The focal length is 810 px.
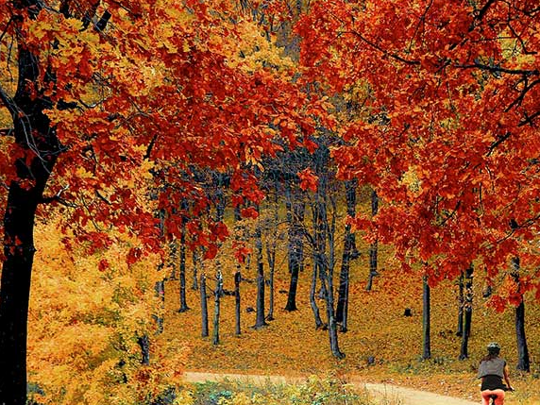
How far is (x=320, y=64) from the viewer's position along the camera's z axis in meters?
10.4

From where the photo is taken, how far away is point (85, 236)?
12154 mm

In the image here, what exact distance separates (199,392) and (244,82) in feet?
62.9

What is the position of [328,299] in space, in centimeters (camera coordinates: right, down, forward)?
(272, 454, 3774)

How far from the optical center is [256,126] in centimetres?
1085

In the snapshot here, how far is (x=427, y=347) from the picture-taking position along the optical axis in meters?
37.2

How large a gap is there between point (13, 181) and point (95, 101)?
2999mm

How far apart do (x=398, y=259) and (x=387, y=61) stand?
252 centimetres

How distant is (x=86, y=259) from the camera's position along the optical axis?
20.9 meters

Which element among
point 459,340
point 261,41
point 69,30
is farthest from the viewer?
point 459,340

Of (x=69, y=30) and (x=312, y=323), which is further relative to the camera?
(x=312, y=323)

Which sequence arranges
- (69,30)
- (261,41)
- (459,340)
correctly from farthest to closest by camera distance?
(459,340) → (261,41) → (69,30)

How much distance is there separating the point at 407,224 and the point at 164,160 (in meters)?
3.86

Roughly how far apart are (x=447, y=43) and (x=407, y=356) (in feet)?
98.8

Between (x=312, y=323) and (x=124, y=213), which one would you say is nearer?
(x=124, y=213)

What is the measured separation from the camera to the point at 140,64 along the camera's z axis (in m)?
9.65

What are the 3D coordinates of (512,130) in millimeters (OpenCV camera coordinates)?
(2981, -887, 9818)

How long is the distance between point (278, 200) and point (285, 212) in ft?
7.90

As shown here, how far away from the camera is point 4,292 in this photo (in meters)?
13.6

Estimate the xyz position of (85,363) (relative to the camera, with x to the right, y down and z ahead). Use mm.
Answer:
(-4686, 4143, 21263)

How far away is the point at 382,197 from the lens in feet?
33.6

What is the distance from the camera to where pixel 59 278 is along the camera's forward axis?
68.9 feet
